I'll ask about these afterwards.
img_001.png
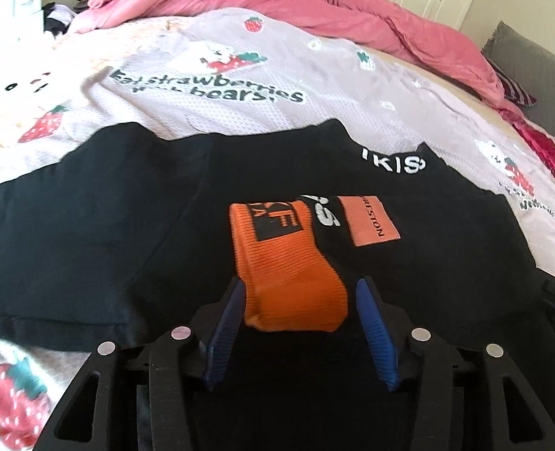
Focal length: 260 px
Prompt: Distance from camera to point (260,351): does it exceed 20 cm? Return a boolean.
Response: false

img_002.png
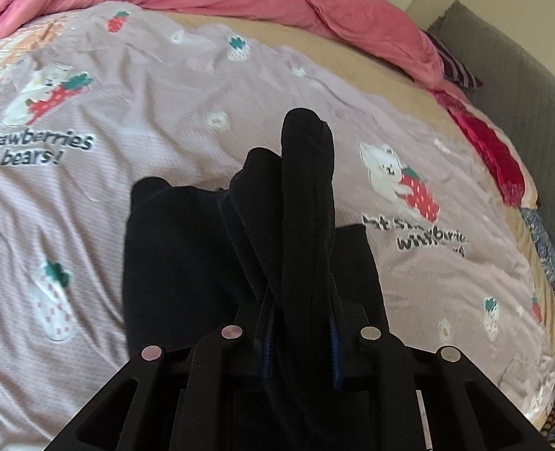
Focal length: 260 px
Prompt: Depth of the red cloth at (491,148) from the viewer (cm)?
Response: 70.9

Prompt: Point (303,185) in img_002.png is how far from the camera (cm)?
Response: 11.5

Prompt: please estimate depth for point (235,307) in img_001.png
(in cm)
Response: 9.7

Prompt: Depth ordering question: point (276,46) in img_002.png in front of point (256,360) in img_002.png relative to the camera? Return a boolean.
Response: false

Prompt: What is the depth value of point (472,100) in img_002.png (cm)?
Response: 104.0

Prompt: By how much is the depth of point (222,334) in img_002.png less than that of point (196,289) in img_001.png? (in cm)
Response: 5.0

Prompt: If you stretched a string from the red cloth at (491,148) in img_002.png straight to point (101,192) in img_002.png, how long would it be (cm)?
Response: 111.6

